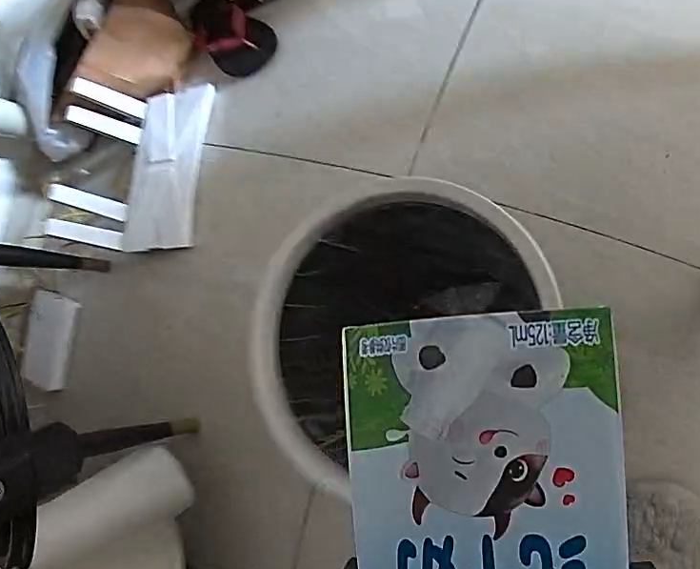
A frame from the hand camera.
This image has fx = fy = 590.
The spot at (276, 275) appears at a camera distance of 50 cm.
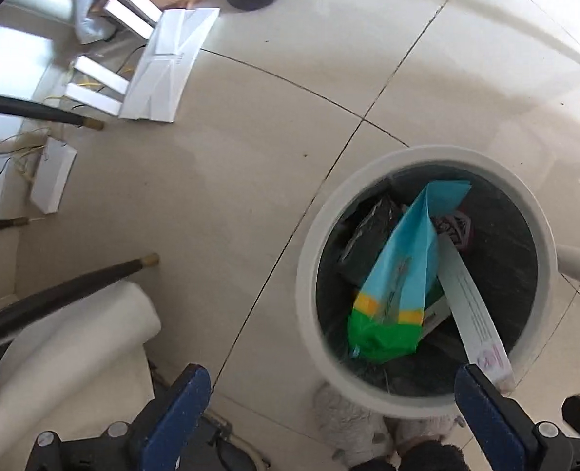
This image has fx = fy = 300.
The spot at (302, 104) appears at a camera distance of 53 cm.
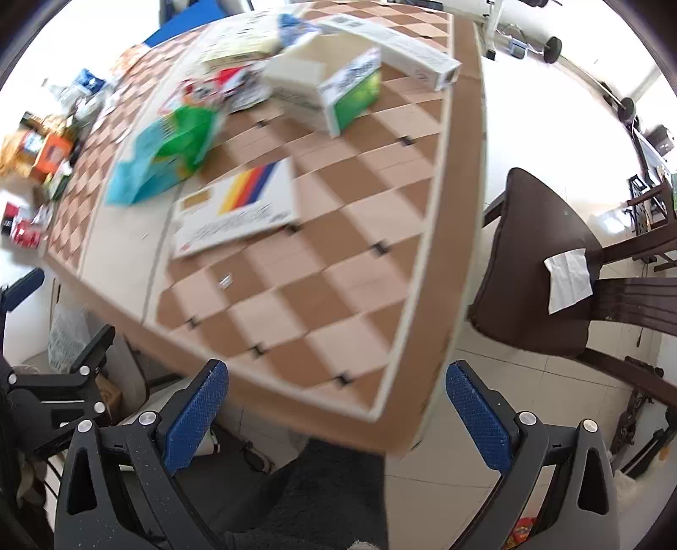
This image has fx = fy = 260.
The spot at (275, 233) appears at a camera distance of 22 cm.
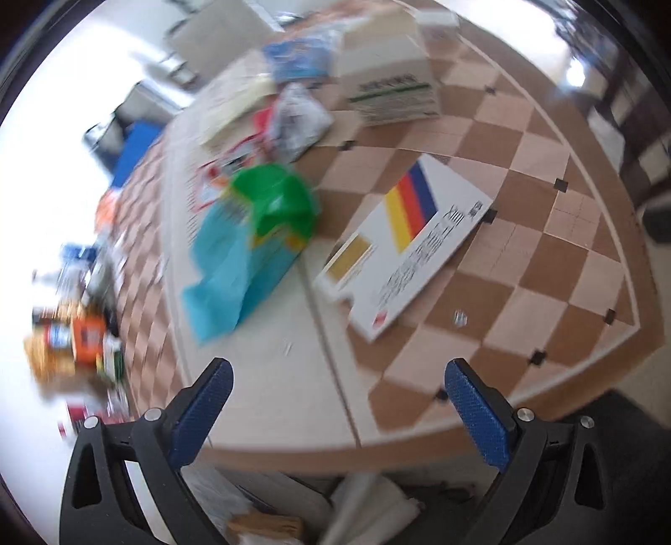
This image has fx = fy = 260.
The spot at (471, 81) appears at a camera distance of 22 cm.
